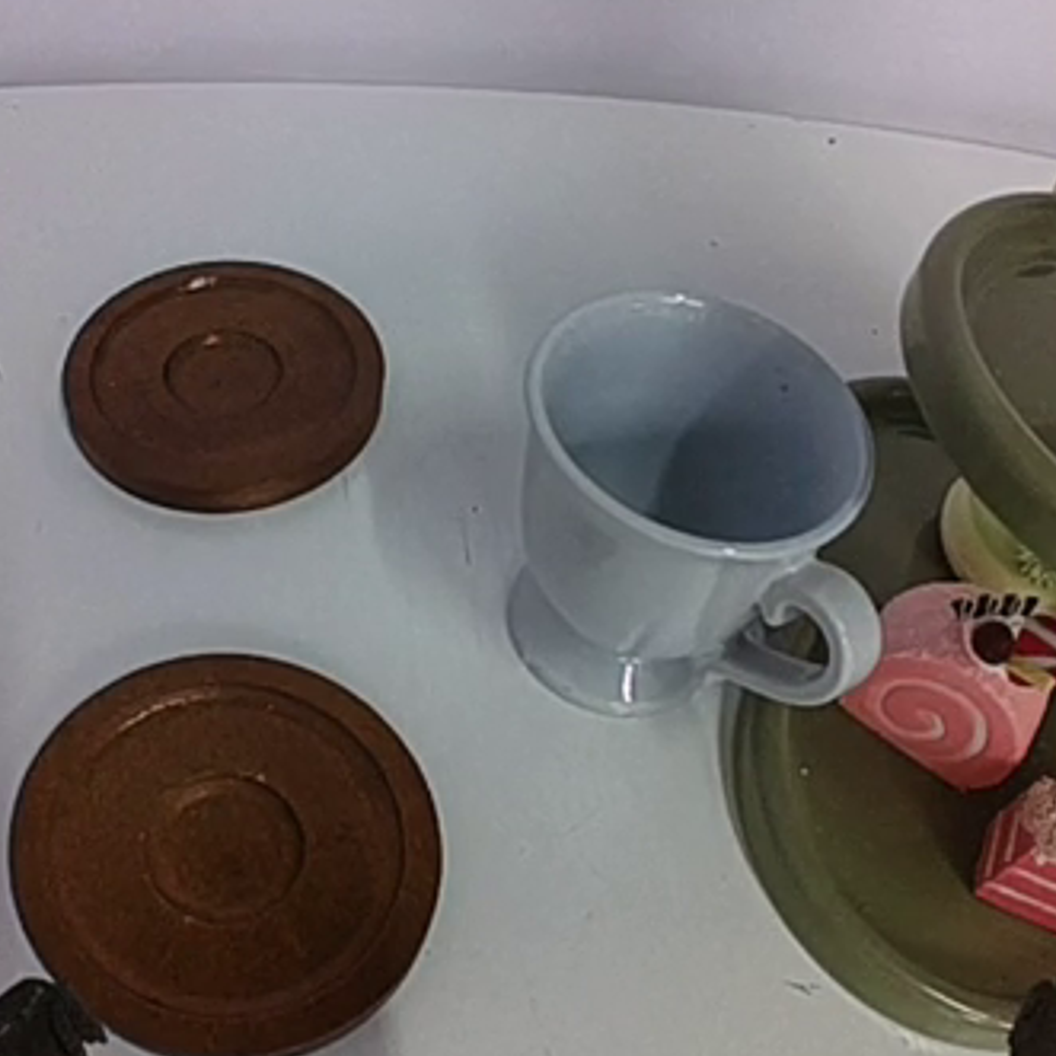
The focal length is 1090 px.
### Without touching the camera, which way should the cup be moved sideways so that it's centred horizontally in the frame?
left

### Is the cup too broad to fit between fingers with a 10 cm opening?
no

